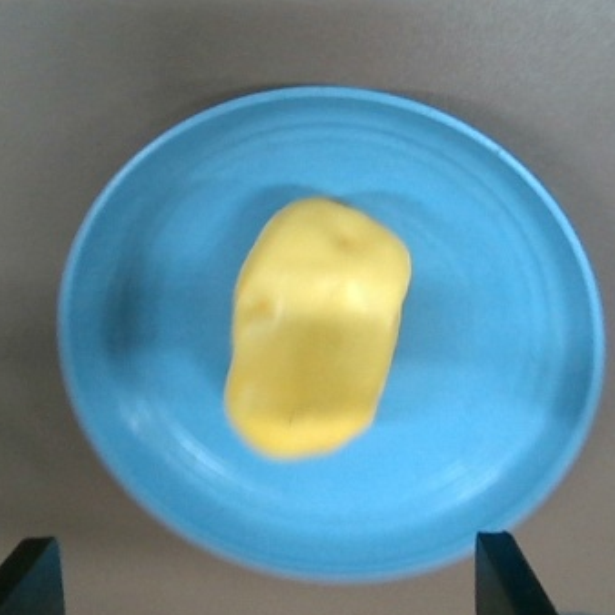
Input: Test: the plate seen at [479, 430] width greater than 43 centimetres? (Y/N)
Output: N
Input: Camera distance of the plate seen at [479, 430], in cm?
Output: The plate seen at [479, 430] is at a depth of 28.1 centimetres.
